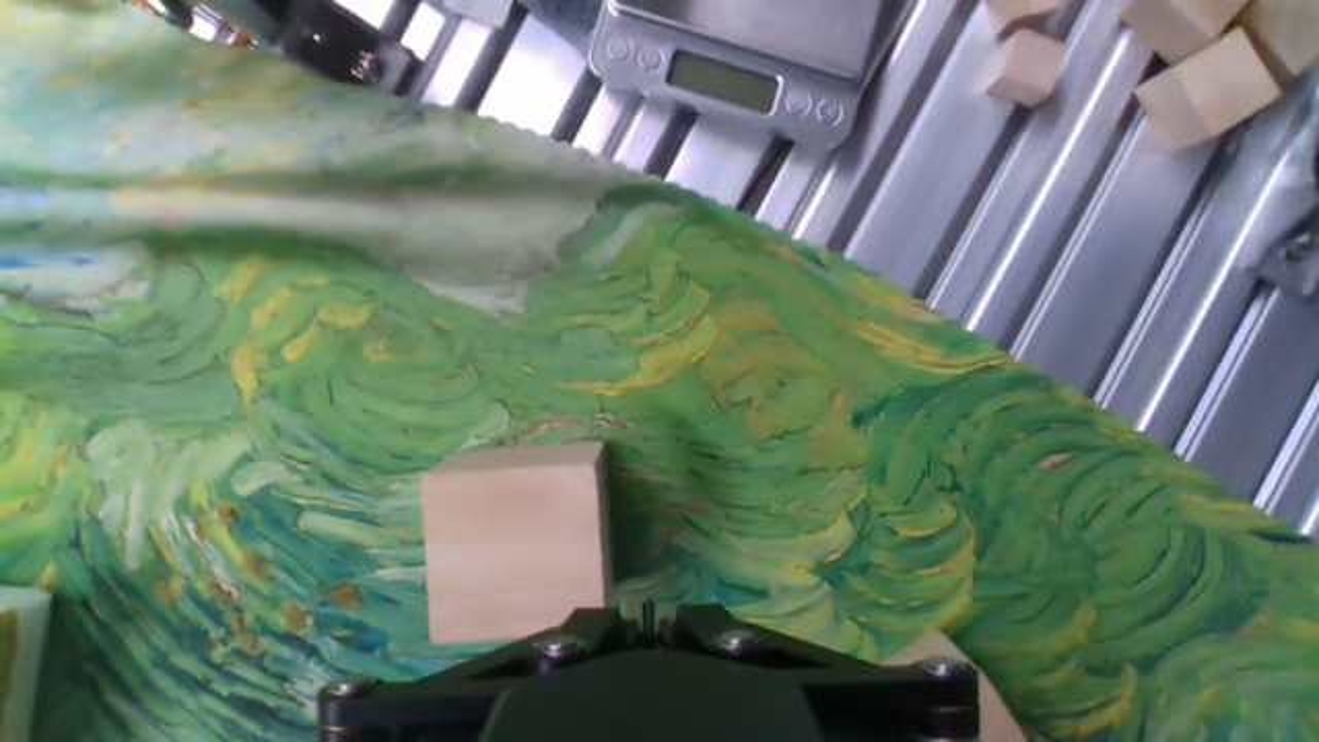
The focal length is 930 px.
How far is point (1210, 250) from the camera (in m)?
0.38
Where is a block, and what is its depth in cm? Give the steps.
Position in the image: (516, 514)
Endpoints: (425, 549), (606, 538)
Apparent size = √((606 - 425)² + (549 - 538)²) = 181 px
Real size ≈ 6.2 cm
Depth = focal length × real size / apparent size = 930 × 6.2 / 181 = 31.9 cm
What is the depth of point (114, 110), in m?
0.37
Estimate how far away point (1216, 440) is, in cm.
38.4
